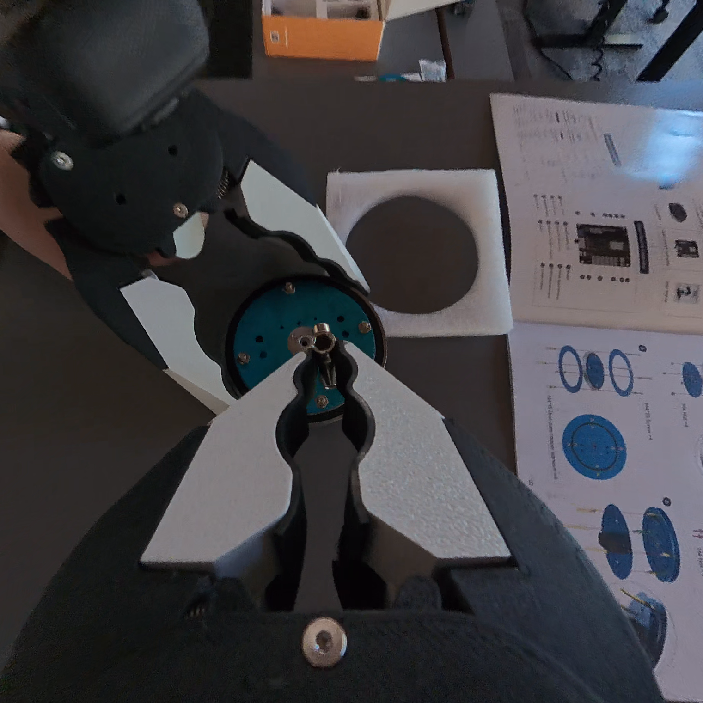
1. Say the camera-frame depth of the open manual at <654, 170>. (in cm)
30.8 centimetres
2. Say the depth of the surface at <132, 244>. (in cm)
15.6 centimetres
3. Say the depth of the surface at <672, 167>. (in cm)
31.1 centimetres
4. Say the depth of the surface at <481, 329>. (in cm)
23.9 centimetres
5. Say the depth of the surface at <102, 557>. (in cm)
5.9 centimetres
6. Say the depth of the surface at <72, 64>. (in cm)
7.6 centimetres
